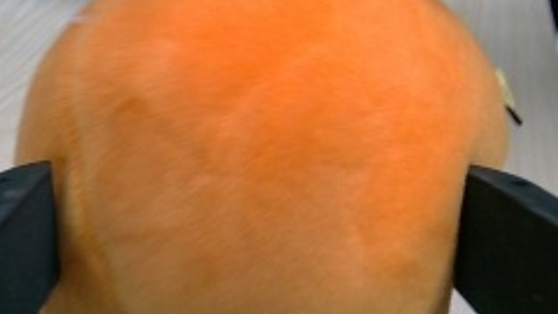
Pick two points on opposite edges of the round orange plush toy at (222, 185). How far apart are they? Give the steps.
True size ~ 8.2 cm
Edges: (24, 114), (450, 268)
Size in the image = sqrt((450 - 24)**2 + (268 - 114)**2) = 453 px
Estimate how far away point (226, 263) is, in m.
0.078
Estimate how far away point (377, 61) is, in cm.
8.7
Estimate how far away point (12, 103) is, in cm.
22.9
